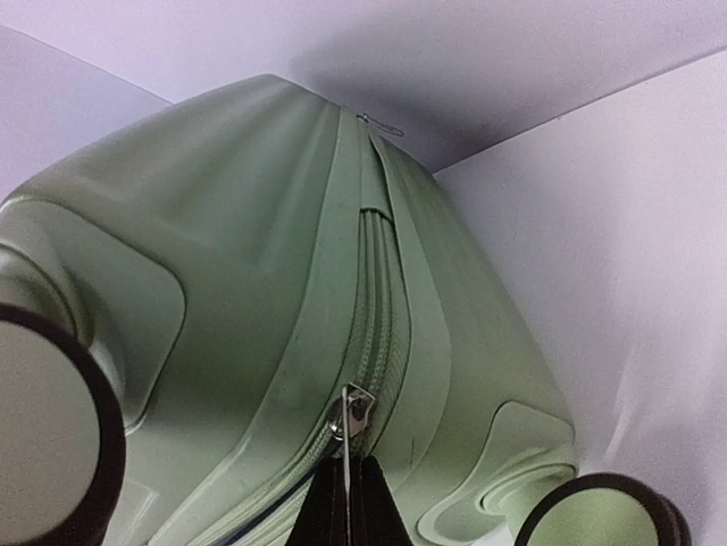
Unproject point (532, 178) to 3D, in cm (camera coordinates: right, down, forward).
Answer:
(14.0, -7.6, 28.2)

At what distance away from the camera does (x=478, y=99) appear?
323mm

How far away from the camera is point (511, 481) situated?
0.147m

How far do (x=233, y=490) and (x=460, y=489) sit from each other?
89 mm

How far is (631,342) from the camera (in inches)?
5.92

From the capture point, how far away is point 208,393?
10.1 centimetres

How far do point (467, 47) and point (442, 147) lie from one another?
0.157 meters

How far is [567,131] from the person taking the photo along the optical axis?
25.9cm

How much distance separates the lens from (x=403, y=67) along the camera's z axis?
0.325 m

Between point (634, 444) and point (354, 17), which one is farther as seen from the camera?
point (354, 17)

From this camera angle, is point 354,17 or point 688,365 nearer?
point 688,365

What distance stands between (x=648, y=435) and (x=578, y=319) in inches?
3.09

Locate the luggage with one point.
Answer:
(227, 262)

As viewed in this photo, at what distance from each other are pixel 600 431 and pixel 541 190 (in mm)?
183

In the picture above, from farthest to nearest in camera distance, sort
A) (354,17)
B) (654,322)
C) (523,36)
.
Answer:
(354,17) → (523,36) → (654,322)

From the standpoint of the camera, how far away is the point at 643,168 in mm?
180

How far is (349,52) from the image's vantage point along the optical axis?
33.5cm

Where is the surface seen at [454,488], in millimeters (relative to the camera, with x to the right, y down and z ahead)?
(39, 84, 134)
